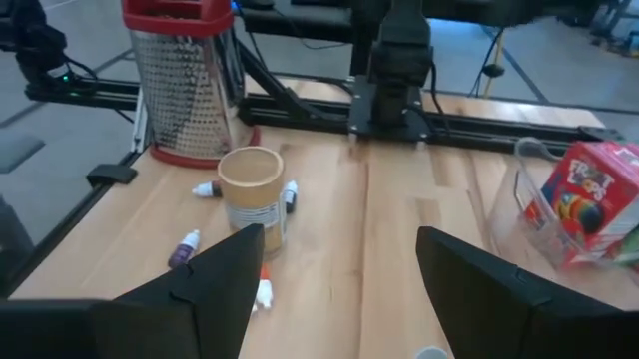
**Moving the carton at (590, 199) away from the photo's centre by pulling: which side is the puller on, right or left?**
right

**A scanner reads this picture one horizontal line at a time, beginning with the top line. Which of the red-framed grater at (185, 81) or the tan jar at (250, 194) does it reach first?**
the red-framed grater

